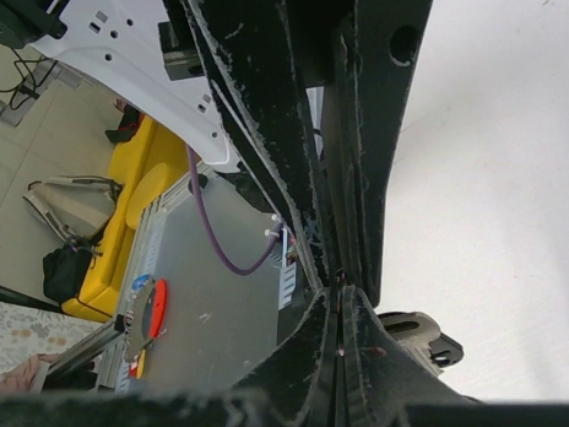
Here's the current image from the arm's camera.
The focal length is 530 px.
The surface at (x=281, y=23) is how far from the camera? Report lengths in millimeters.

Approximately 114 millimeters.

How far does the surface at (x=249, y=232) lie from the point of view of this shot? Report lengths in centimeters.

That's 75.4 centimeters.

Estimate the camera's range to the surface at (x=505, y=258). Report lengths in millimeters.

Depth: 410 millimeters.

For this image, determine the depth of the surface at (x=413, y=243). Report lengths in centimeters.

That's 49.7 centimeters.

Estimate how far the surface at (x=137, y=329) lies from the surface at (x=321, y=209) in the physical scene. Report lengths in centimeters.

roughly 78.4 centimeters

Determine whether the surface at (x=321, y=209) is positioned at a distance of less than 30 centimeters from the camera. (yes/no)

yes

